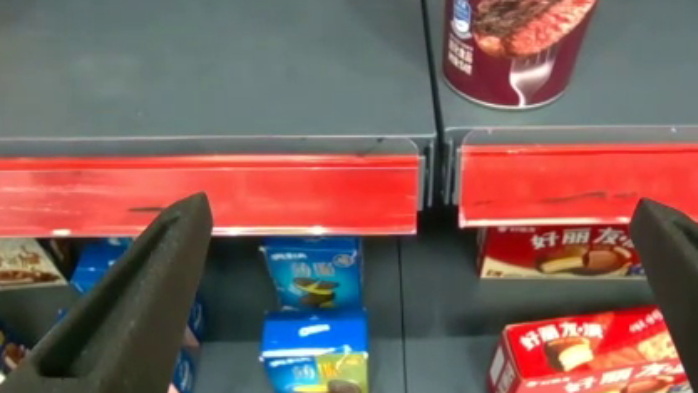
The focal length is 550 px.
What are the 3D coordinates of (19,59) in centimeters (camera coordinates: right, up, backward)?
(-17.5, 7.3, -30.8)

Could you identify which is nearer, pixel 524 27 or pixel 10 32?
pixel 524 27

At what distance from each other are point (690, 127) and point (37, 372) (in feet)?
0.903

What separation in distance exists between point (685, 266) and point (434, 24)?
24.4 cm

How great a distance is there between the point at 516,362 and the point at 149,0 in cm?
40.6

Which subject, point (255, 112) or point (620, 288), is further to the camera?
point (620, 288)

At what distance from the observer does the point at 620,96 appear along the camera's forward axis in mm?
268

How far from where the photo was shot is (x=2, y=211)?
10.77 inches

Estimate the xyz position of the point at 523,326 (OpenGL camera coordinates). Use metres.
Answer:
(0.164, -0.124, -0.500)

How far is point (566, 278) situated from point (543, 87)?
44.4cm

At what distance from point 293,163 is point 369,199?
0.130ft

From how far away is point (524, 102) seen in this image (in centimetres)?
26.1

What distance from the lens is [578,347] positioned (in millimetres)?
484

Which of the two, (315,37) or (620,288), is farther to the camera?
(620,288)

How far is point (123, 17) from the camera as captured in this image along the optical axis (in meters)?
0.330

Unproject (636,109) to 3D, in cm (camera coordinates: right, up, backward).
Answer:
(14.1, 4.2, -26.1)

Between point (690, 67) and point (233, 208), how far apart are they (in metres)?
0.246

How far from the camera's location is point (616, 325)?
0.492 m

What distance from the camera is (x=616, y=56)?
0.288 m

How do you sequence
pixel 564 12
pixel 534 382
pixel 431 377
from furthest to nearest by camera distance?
pixel 431 377 → pixel 534 382 → pixel 564 12

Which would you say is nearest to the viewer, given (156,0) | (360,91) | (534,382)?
(360,91)

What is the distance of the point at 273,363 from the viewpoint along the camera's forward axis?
491 millimetres

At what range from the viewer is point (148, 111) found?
277mm
